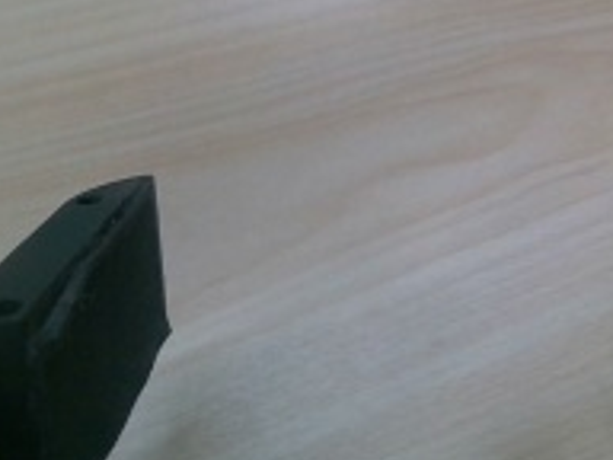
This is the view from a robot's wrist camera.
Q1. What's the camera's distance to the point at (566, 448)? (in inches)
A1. 4.9 in

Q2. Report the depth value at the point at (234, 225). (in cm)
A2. 14.1 cm

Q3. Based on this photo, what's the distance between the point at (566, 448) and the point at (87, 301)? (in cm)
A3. 9.0 cm

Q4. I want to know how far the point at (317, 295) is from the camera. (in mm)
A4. 135 mm

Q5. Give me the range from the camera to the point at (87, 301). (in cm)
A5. 7.5 cm

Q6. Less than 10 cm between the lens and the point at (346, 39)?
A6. No

